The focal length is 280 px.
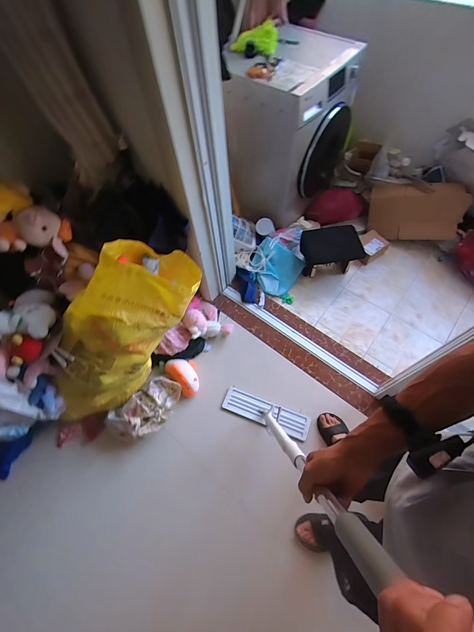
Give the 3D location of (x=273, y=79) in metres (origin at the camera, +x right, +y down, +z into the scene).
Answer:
(0.170, -1.107, 1.332)

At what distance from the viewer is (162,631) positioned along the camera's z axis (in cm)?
107.4

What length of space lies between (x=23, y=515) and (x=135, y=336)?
41.97 inches

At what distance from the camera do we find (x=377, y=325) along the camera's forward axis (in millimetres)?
1643

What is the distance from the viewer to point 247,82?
135.0 centimetres

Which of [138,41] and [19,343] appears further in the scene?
[19,343]

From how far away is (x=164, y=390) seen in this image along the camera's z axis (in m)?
1.333

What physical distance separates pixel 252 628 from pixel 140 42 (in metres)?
1.925

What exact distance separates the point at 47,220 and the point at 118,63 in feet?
1.886

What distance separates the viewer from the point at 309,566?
3.802 feet

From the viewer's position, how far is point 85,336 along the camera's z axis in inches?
40.23

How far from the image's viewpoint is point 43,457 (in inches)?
53.38

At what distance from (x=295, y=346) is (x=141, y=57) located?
1294mm

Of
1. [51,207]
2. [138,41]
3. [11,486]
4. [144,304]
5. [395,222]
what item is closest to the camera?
[138,41]

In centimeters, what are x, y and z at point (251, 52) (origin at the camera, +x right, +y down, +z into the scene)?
(7.6, -137.4, 148.2)

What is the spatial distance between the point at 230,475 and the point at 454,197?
6.613 ft

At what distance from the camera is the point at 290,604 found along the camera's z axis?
1130mm

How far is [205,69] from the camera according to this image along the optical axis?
0.832m

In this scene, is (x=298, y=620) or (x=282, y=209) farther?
(x=282, y=209)

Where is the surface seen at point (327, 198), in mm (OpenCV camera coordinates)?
(633, -820, 1988)

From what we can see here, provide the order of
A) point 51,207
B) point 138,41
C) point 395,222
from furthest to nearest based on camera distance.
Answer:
point 395,222 → point 51,207 → point 138,41

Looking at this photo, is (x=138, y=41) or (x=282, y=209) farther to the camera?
(x=282, y=209)

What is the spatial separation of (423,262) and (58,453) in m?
2.340
